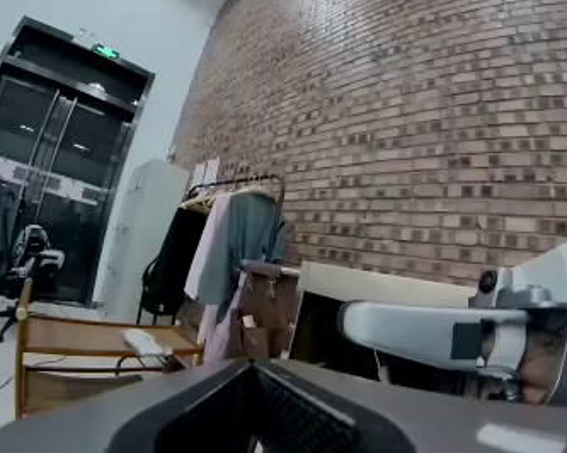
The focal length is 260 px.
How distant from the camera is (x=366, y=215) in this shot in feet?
3.905

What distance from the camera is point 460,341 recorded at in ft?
0.378

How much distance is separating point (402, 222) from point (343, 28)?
57.03 inches

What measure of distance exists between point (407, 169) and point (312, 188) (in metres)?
0.518

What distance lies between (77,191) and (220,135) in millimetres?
1996

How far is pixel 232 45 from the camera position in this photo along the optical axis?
2.763 meters

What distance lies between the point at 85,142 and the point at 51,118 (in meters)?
0.527

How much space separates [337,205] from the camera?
1.306m

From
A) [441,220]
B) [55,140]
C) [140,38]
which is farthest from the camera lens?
[140,38]

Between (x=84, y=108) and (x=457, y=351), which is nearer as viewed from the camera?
(x=457, y=351)

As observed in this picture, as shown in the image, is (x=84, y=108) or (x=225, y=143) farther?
(x=84, y=108)

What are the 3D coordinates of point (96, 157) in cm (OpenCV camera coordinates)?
(-235.5, -92.2, 271.9)

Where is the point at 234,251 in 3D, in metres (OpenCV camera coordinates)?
(-0.223, 0.112, 1.149)

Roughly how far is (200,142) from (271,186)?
5.287ft

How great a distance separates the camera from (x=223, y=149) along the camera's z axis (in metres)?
2.227

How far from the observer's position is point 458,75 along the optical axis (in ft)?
3.314

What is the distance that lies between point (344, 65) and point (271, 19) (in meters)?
1.456

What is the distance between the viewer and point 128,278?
2.108 metres

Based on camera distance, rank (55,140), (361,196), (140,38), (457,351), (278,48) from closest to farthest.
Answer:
(457,351) → (361,196) → (278,48) → (55,140) → (140,38)

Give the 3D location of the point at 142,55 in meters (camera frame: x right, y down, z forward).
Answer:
(-1.856, -2.405, 2.858)

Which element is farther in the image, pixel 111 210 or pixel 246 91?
pixel 111 210

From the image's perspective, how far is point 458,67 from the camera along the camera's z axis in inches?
39.85

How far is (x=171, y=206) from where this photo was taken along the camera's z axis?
2417 millimetres
